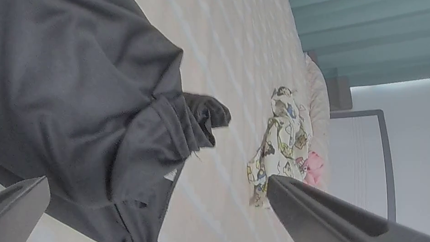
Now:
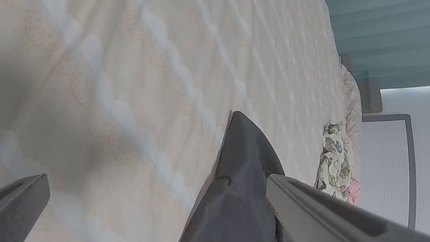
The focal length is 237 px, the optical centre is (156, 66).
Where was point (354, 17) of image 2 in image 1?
[318, 9]
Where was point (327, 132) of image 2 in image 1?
[277, 94]
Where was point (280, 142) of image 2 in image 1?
[176, 36]
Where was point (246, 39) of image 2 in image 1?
out of view
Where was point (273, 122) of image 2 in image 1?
[158, 1]
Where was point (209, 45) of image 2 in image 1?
out of view
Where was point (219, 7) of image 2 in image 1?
out of view
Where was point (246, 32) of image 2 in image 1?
out of view
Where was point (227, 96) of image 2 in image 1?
out of view
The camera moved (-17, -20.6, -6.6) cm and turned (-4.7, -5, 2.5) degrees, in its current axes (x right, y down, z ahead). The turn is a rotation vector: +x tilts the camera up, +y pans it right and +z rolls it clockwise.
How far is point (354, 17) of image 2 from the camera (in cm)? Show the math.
Same point in image 1: (318, 9)
Lens distortion: too large to triangulate
Depth by eye ≈ 130.3 cm
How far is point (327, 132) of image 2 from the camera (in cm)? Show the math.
Same point in image 1: (277, 94)
Lens distortion: too large to triangulate
Depth by eye ≈ 66.9 cm
